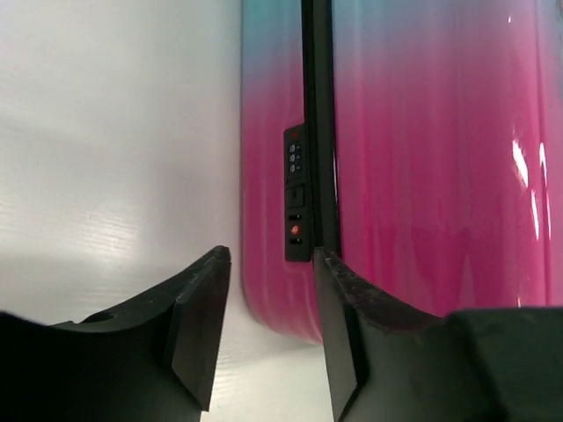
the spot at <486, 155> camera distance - 15.6 centimeters.
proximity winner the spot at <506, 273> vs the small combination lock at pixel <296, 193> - The spot at <506, 273>.
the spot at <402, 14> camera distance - 18.4 centimeters.
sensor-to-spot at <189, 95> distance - 27.6 centimeters.
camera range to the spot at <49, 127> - 20.7 centimeters.
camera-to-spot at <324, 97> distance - 21.5 centimeters.
